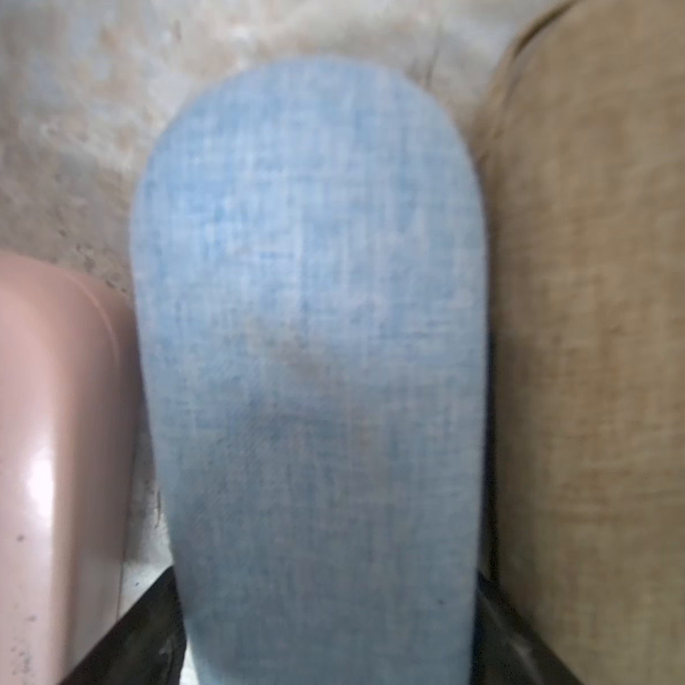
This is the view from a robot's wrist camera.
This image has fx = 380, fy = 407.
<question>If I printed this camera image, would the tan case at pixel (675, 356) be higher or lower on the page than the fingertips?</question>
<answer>In the camera image, the tan case at pixel (675, 356) appears higher than the fingertips.</answer>
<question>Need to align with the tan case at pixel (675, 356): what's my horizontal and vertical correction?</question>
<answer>Adjust 2.2 inches right and 2.4 inches up.</answer>
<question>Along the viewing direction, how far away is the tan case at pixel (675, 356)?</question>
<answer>2.4 inches from the camera.</answer>
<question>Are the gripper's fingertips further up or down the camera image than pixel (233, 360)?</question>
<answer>The gripper's fingertips are further down in the camera image.</answer>
